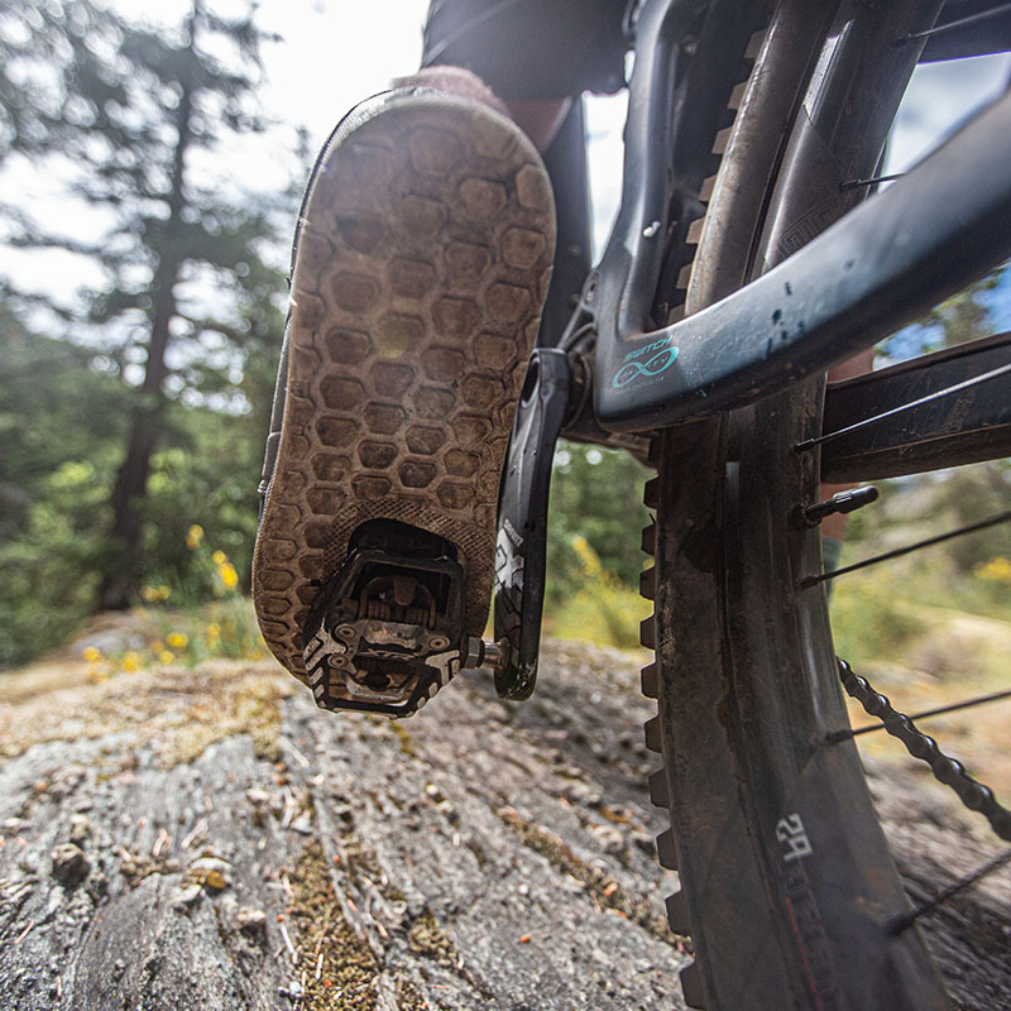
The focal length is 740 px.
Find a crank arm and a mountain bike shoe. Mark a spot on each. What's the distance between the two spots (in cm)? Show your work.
Crank arm: at (528, 523), depth ≈ 35.2 cm
Mountain bike shoe: at (397, 394), depth ≈ 32.7 cm
Gap in the image plane ≈ 8.3 cm
Depth gap = 35.2 − 32.7 = 2.5 cm
Total distance = √(gap in the image plane² + depth gap²) = √(8.3² + 2.5²) = 8.7 cm
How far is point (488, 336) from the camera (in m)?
0.321
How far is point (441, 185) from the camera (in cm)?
29.3
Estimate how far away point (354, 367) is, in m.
0.320
